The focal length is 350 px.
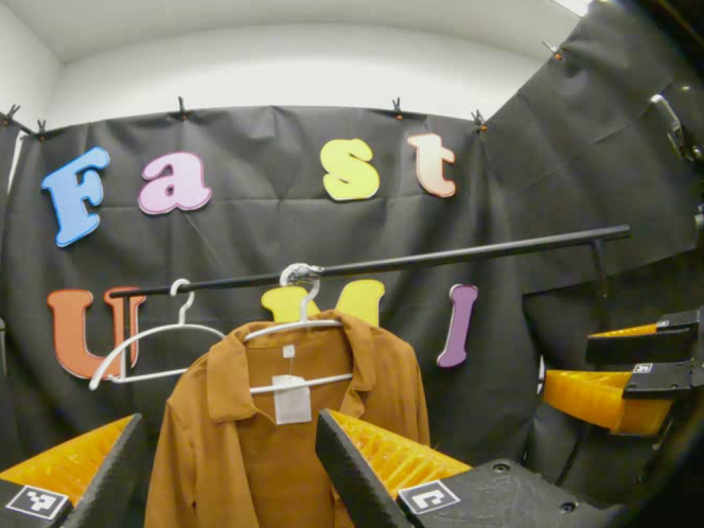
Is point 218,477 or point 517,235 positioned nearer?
point 218,477

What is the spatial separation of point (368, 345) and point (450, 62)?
6.197 feet

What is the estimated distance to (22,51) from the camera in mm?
807

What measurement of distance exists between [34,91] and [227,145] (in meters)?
1.421

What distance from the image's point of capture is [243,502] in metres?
0.326

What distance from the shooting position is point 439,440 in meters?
0.895

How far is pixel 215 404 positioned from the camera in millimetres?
359

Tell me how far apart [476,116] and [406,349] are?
1109 millimetres

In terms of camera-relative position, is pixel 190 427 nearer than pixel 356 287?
Yes

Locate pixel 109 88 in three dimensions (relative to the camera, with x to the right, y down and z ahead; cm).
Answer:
(-117.6, -111.9, 123.9)

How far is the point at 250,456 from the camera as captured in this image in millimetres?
394

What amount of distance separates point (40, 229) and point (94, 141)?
1.240 ft

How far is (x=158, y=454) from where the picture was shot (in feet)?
1.072

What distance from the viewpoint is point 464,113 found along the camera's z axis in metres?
1.175

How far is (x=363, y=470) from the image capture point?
0.329ft

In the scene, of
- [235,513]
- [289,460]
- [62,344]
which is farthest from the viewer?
[62,344]

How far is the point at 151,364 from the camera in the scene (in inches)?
28.82

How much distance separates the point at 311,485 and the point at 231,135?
1.054m

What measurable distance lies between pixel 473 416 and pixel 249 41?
2.240 meters

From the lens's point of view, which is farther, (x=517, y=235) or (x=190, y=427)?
(x=517, y=235)

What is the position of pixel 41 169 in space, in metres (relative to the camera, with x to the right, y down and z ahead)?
(-0.955, -0.378, 0.708)

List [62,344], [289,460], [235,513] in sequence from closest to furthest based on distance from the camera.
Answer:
[235,513] < [289,460] < [62,344]

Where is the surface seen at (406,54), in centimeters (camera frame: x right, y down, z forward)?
(43.6, -130.5, 158.0)
